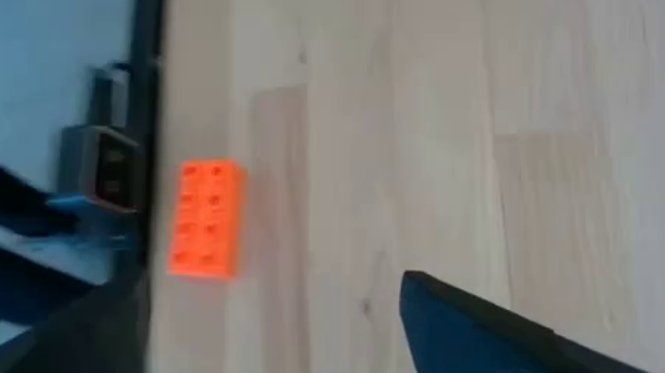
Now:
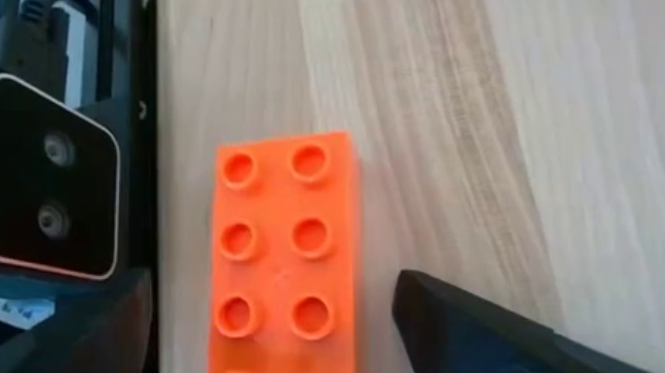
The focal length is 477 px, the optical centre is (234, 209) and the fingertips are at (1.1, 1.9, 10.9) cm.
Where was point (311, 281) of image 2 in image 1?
[214, 218]
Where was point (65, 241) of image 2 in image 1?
[119, 193]
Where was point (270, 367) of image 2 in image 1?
[195, 248]
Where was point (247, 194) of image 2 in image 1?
[192, 182]
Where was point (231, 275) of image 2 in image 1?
[183, 214]
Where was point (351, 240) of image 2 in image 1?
[231, 205]
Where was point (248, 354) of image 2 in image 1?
[187, 243]
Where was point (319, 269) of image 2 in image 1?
[216, 214]
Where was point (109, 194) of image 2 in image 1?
[135, 173]
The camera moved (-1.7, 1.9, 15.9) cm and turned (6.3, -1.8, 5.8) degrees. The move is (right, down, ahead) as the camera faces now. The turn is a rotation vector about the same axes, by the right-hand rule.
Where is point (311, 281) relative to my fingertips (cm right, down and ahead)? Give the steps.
Match in image 1: (214, 218)
Lens distortion: small
Without the rotation = (214, 218) rotated by (-6.3, 1.8, -5.8) degrees = (233, 272)
Shift in x = 233 - 311 = -78 px
Pixels from centre = 233 - 234 = -1 px
Depth = (focal length * move right - pixels from centre * move ahead) / shift = (477 * (-1.7) - (-1) * 15.9) / (-78) = (-810.9 - (-15.9)) / (-78) = -795 / (-78) = 10.2 cm
Right of the camera = (x - centre x) * depth / focal length = (311 - 234) * 10.2 / 477 = 1.6 cm
Down from the camera = (y - centre y) * depth / focal length = (281 - 209) * 10.2 / 477 = 1.5 cm
From the fingertips = (right, down, depth) - fingertips = (1.6, 1.5, 10.2) - (1.1, 1.9, 10.9) = (0.5, -0.4, -0.7) cm
Between the fingers? yes
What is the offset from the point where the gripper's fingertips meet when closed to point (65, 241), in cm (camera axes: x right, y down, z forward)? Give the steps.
Match in image 1: (119, 193)
Lens distortion: small
Without the rotation = (119, 193) rotated by (-6.3, 1.8, -5.8) degrees = (136, 256)
Shift in x = 136 - 65 = 71 px
Pixels from centre = 136 - 234 = -98 px
Depth = (focal length * move right - pixels from centre * move ahead) / shift = (477 * (-1.7) - (-98) * 15.9) / 71 = (-810.9 - (-1558.2)) / 71 = 747.3 / 71 = 10.5 cm
Right of the camera = (x - centre x) * depth / focal length = (65 - 234) * 10.5 / 477 = -3.7 cm
Down from the camera = (y - centre y) * depth / focal length = (241 - 209) * 10.5 / 477 = 0.7 cm
From the fingertips = (right, down, depth) - fingertips = (-3.7, 0.7, 10.5) - (1.1, 1.9, 10.9) = (-4.8, -1.2, -0.4) cm
Between the fingers? maybe
